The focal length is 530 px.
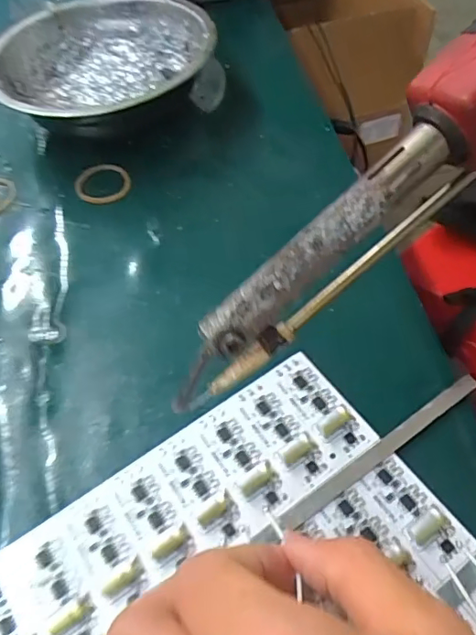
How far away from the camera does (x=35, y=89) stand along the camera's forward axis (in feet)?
1.097

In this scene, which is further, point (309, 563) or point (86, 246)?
point (86, 246)

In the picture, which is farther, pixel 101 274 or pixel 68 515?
pixel 101 274

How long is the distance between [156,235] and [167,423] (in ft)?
0.340

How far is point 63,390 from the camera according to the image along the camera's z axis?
0.716ft

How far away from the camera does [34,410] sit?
21.3 cm

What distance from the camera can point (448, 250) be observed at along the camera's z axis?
0.713 metres

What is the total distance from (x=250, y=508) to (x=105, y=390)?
0.077m

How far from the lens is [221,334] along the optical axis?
0.147 meters

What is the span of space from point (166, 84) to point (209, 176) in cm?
7.6

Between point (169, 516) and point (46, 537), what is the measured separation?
0.137 ft

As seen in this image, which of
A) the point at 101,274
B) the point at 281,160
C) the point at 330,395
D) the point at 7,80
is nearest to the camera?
the point at 330,395

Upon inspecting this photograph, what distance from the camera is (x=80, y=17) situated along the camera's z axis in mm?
345

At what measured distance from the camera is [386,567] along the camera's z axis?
0.445 ft

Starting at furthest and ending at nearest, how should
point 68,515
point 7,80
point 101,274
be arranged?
1. point 7,80
2. point 101,274
3. point 68,515

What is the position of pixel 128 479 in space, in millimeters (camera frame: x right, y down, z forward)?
(-39, 58, 189)

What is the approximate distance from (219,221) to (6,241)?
0.107m

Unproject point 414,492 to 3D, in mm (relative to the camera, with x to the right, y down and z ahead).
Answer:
(61, 60, 180)

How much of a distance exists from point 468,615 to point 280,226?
0.179 metres

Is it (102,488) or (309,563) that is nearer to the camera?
(309,563)

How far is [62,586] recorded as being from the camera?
0.171 metres

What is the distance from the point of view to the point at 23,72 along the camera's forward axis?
333 mm

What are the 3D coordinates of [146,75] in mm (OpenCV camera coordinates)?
(-54, -144, 324)
